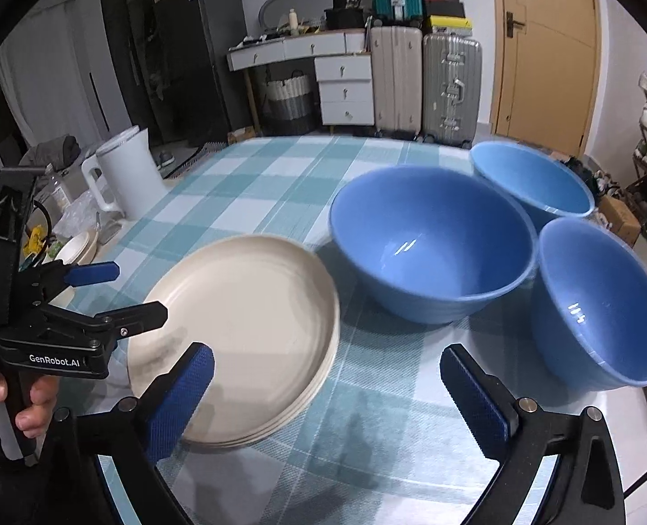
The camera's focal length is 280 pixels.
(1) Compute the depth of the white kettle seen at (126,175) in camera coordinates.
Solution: 54.9 cm.
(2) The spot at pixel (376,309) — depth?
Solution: 26.3 cm.
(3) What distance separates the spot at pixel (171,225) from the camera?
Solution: 38.7 cm.
